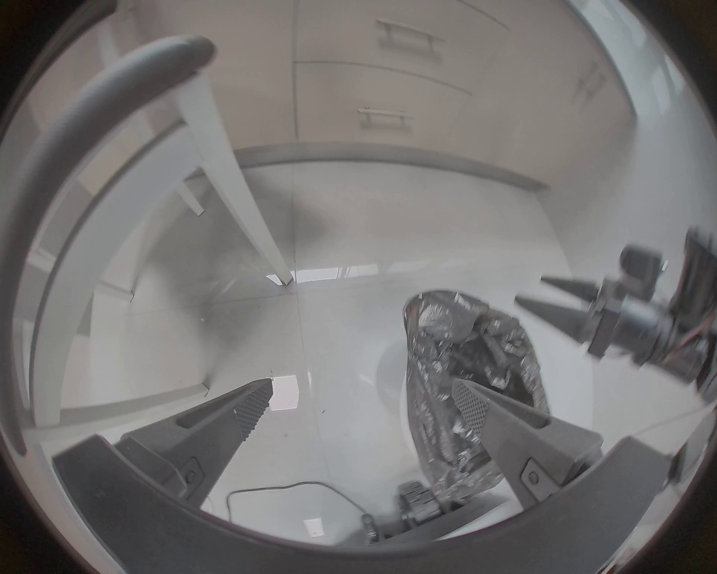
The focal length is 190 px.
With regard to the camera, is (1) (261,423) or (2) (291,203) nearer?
(1) (261,423)

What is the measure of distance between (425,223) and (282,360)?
0.553 metres

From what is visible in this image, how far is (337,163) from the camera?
1.968ft

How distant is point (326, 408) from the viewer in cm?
38.1

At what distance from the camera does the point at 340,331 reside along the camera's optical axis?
437mm

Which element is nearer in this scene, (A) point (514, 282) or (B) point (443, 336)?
(B) point (443, 336)

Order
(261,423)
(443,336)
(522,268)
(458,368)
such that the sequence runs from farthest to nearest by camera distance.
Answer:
(522,268) > (261,423) > (458,368) > (443,336)

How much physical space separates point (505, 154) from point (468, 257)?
46.5 centimetres

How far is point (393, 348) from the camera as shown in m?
0.444

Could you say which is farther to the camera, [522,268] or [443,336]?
[522,268]

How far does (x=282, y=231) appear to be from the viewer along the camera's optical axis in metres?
0.490

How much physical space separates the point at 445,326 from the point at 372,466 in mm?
410

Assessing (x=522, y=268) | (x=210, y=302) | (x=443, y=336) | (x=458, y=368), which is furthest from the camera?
(x=522, y=268)

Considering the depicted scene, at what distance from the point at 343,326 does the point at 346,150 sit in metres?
0.567

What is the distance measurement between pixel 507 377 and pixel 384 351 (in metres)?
0.269

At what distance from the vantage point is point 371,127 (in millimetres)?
449

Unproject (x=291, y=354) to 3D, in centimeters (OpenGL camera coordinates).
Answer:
(-14.9, -14.7, -40.4)

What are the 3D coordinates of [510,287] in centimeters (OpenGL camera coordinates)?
(52.4, 0.3, -56.5)

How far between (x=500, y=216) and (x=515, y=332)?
2.208 feet

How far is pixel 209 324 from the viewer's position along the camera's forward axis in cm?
38.8

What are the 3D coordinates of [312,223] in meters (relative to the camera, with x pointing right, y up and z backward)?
(-0.128, 0.178, -0.511)

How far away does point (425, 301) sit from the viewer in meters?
0.213

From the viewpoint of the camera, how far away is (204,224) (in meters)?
0.458
